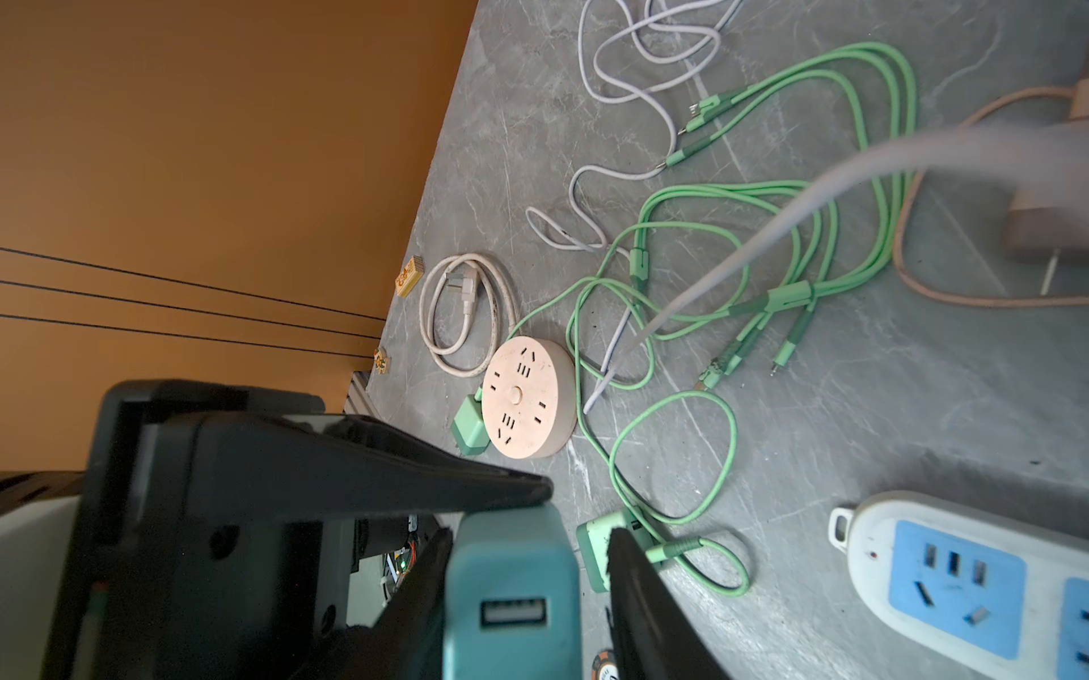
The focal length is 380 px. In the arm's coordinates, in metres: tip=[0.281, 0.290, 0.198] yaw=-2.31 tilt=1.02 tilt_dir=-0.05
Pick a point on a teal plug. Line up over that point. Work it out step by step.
Teal plug: pixel (507, 548)
Where the gripper would land: (764, 488)
Offset right in the picture ≈ 0.013 m, ignoring height (the point only appears left of the landing spot because of the viewpoint)
Offset up in the picture ≈ 0.005 m, ignoring height (the point only appears below the landing spot because of the viewpoint)
Picture right, in the arm's axes = (cos(yaw), sin(yaw)) = (cos(-2.31), sin(-2.31)) = (-0.674, -0.739)
Picture up, in the arm's axes = (-sin(yaw), cos(yaw)) = (0.739, -0.674)
Move = offset right · picture right + offset up · picture up = 0.013 · (-0.674, -0.739) + 0.005 · (0.739, -0.674) = (-0.005, -0.013) m
Target = tip + move = (0.281, 0.290) + (-0.005, -0.013) = (0.276, 0.277) m
Length of the move = √((-0.005)² + (-0.013)²) = 0.014 m
Lined up before moving (within 0.02 m)? 0.014 < 0.02, so yes
